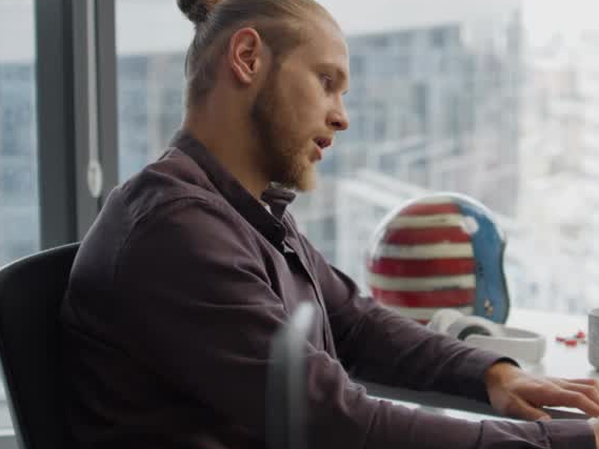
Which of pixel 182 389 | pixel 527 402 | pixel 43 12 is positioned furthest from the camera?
pixel 43 12

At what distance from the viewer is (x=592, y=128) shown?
2.81m

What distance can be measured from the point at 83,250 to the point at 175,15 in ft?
4.60

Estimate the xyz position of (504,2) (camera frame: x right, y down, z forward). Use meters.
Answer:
(0.51, -0.55, 2.70)

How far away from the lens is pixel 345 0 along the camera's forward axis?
104 inches

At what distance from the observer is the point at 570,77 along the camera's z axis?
2.75 meters

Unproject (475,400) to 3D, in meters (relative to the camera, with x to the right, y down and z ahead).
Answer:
(0.25, 0.25, 1.56)

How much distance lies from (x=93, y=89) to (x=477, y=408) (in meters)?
1.28

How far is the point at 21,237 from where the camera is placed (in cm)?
258

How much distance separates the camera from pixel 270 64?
1.38 meters

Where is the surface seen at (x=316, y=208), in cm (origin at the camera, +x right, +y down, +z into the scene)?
(4, -4, 272)

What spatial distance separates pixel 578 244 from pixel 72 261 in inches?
71.9

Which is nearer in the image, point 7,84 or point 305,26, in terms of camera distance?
point 305,26

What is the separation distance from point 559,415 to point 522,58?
145 cm

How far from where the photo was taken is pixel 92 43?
2468mm

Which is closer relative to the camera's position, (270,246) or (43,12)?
(270,246)

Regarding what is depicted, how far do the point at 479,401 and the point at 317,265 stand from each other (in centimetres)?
33

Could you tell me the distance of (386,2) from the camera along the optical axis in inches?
104

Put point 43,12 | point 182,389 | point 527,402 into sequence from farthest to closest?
point 43,12 → point 527,402 → point 182,389

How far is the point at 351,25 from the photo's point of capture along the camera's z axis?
2.64 metres

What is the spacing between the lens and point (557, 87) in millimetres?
2748

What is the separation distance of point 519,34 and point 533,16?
6 cm

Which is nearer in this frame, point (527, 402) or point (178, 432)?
point (178, 432)
